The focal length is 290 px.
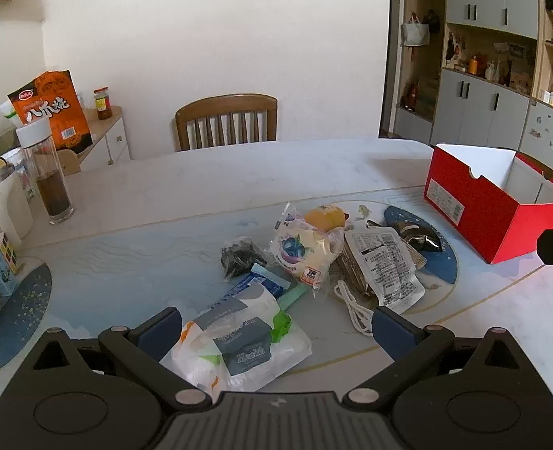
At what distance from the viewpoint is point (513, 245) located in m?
0.345

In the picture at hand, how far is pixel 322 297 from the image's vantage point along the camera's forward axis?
32.5cm

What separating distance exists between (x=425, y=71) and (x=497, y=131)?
3.917 feet

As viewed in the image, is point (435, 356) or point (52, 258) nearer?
point (435, 356)

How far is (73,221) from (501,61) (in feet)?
10.037

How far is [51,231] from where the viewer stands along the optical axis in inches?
16.91

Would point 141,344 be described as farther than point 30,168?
No

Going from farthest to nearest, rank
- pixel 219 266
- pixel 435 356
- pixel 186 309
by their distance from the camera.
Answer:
pixel 219 266 > pixel 186 309 > pixel 435 356

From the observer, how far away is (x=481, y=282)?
332 mm

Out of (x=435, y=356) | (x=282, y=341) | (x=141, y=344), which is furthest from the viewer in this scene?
(x=282, y=341)

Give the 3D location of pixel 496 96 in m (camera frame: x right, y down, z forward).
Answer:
(1.738, -1.053, 1.689)

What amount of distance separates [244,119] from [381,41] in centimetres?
82.5

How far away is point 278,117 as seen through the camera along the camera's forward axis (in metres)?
1.349

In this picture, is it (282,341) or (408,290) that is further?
(408,290)

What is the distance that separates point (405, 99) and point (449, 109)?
0.707m

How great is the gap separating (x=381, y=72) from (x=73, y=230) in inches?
59.58

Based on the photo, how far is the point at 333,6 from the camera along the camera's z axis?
1084mm

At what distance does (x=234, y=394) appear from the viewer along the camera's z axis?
0.192 ft

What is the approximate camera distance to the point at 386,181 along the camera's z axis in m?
0.574

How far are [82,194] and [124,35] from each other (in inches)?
34.22

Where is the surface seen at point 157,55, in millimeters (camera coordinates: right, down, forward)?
(-508, -731, 1036)

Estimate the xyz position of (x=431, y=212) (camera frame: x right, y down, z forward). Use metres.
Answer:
(0.279, -0.024, 0.478)

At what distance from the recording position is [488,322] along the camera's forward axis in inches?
10.88
